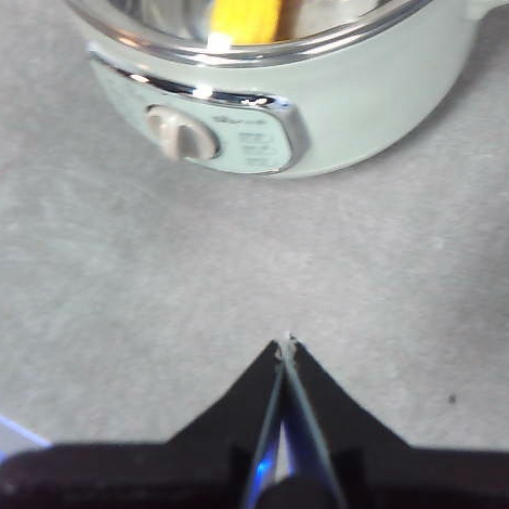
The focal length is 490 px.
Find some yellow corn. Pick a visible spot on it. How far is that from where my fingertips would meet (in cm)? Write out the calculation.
Where the fingertips would meet: at (292, 375), depth ≈ 12.3 cm
Yellow corn: at (247, 18), depth ≈ 27.2 cm
Forward = object depth - fingertip depth = 27.2 - 12.3 = 14.9 cm
Right of the fingertips ≈ -2.4 cm
Down from the fingertips ≈ -16.3 cm
Total distance = sqrt(forward^2 + right^2 + down^2) = sqrt(14.9^2 + (-2.4)^2 + (-16.3)^2) = 22.2 cm
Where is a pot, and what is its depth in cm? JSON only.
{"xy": [367, 107], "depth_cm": 25.1}
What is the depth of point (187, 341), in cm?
31.8
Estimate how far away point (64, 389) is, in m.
0.32
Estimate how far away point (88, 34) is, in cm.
23.1
